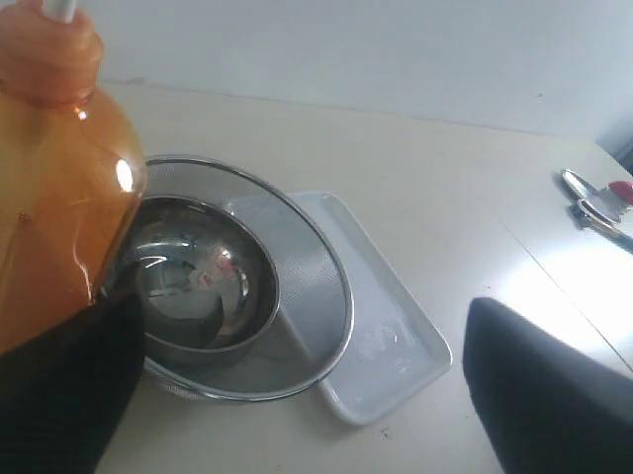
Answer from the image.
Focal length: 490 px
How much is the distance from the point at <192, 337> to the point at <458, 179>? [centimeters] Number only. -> 69.0
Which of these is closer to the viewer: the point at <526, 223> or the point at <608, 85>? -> point at <526, 223>
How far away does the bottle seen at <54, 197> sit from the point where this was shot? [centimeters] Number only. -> 19.6
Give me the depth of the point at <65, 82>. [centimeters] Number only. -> 18.7
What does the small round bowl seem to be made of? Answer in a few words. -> Shiny metal, probably stainless steel.
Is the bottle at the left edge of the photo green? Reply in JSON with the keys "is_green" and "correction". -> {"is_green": false, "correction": "The bottle is orange, not green."}
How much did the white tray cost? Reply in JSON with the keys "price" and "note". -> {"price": null, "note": "The photo doesn't show what the tray cost, so I can't tell."}
